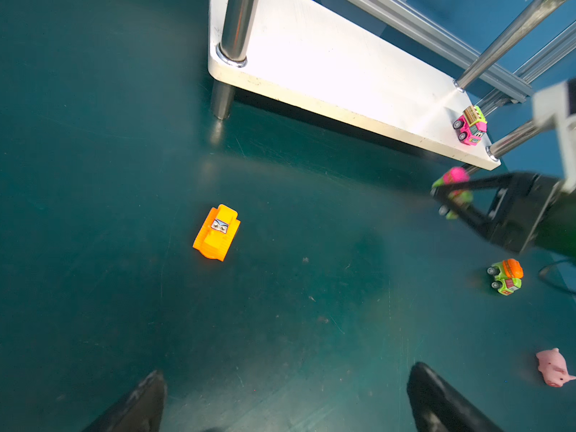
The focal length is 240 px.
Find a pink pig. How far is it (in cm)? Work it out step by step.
Pixel: (553, 363)
Edges: (542, 373), (565, 361)
Apparent size = sqrt((565 - 542)^2 + (373 - 361)^2) = 26 px
True size ≈ 3.8 cm
Depth = focal length * true size / apparent size = 240 * 3.8 / 26 = 35.1 cm
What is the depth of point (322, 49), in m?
0.307
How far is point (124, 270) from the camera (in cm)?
18.9
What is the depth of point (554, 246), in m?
0.202
